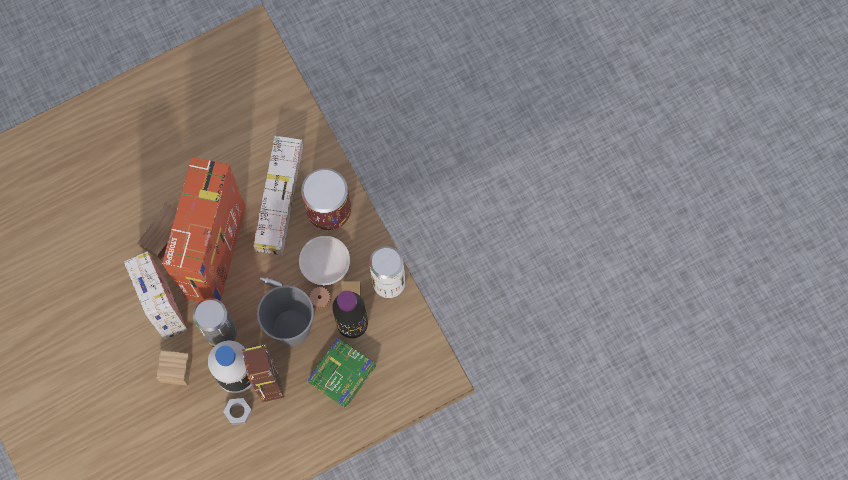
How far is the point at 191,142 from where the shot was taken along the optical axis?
9.221 ft

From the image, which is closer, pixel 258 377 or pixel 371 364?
pixel 258 377

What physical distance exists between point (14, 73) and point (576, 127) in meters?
1.18

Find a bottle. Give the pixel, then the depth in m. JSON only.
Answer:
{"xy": [350, 314], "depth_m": 2.591}

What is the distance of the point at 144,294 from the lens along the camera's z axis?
100.73 inches

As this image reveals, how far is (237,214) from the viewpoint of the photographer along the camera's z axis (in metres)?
2.72

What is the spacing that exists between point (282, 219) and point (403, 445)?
724mm

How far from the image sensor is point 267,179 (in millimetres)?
2754

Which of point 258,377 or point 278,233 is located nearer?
point 258,377

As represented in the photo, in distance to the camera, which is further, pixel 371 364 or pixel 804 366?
pixel 804 366

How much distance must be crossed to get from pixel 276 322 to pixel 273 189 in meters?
0.22

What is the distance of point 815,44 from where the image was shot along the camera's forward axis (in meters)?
3.50

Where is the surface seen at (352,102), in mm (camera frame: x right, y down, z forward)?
(-148, -285, 3476)

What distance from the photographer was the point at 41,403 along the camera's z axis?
8.837 ft

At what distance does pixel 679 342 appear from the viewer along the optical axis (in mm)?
3329

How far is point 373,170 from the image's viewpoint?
11.269 feet

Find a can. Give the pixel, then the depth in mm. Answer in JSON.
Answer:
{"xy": [214, 321], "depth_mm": 2589}

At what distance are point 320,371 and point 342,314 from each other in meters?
0.13

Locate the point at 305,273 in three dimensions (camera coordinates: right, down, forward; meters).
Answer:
(-0.193, 0.055, 2.732)
